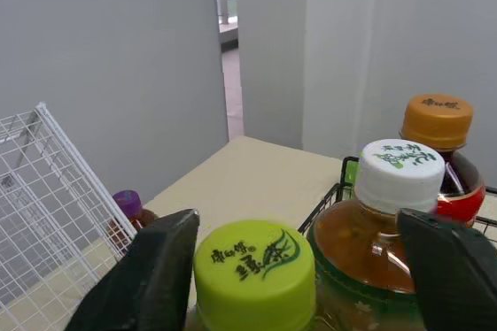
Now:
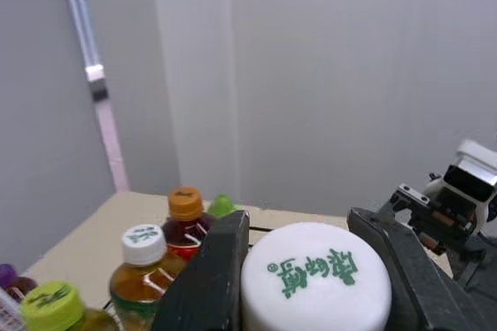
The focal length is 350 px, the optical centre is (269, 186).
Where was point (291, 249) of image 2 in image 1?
moved
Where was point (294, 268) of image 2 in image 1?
moved
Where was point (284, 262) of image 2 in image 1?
moved
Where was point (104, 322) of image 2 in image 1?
hidden
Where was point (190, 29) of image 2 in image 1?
out of view
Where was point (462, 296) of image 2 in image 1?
on the gripper
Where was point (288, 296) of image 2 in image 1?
moved
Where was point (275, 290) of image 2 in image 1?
moved
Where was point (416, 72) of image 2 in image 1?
out of view
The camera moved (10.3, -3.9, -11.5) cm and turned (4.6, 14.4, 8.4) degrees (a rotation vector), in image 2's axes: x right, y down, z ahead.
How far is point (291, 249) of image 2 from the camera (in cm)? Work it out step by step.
In image 1: it moved, so can't triangulate
Depth by eye ≈ 7.7 cm
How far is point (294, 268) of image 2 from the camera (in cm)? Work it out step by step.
In image 1: it moved, so can't triangulate
Depth by eye ≈ 7.2 cm
